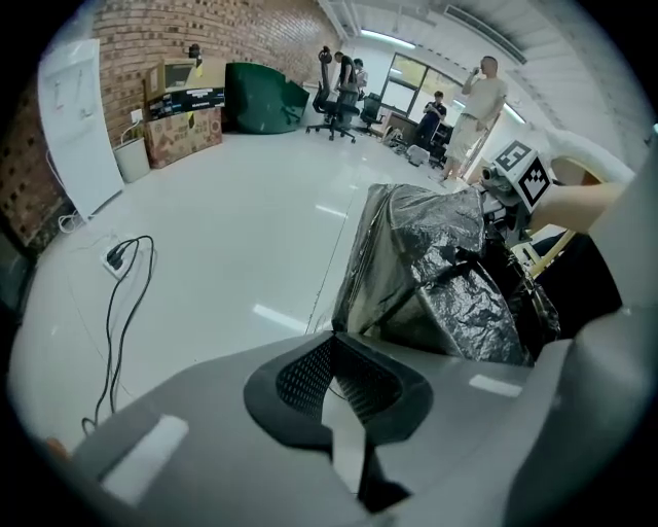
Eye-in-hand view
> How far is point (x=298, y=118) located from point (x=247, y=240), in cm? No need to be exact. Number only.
218
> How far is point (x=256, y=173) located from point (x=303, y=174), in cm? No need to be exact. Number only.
26
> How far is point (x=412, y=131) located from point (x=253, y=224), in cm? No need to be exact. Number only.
424
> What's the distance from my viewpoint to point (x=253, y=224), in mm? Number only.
481
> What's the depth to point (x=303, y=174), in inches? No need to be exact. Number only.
32
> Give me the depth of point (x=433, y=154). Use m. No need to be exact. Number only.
2.96
